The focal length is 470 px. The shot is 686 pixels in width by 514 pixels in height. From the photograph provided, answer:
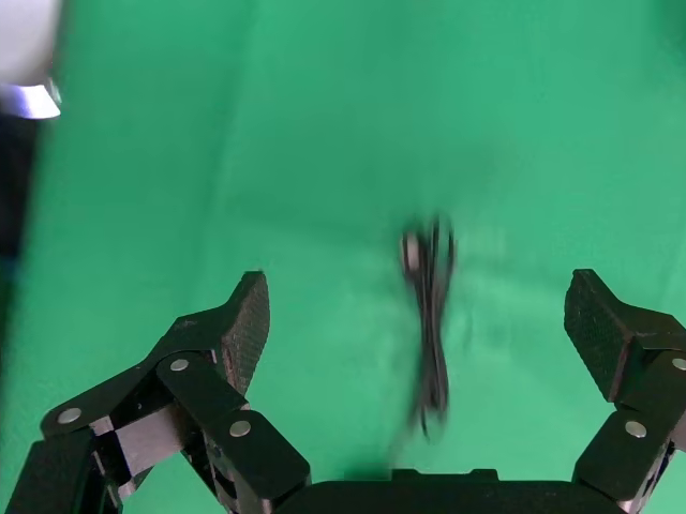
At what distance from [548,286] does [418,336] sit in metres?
0.10

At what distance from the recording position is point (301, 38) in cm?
28.3

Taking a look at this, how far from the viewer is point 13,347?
0.955ft

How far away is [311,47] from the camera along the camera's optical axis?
284mm

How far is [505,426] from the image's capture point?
0.33 meters

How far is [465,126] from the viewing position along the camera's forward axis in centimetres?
29.9

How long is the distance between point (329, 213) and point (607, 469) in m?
0.24

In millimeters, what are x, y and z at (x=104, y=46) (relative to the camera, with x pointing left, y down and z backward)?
(131, -117, -274)

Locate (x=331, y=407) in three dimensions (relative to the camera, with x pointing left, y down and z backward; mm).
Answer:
(7, 102, -316)

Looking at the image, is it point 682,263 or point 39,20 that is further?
point 682,263

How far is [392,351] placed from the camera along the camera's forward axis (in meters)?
0.32

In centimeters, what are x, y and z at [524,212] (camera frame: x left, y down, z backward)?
(-12.5, -3.1, -31.1)

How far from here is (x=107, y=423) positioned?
91mm

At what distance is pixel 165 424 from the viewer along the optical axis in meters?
0.10

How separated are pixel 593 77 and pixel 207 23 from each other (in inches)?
9.83

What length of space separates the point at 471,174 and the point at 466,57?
0.07m

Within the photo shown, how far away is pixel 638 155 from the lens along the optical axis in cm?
31.4

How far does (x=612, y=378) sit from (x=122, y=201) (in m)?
0.27

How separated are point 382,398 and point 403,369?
0.03 meters
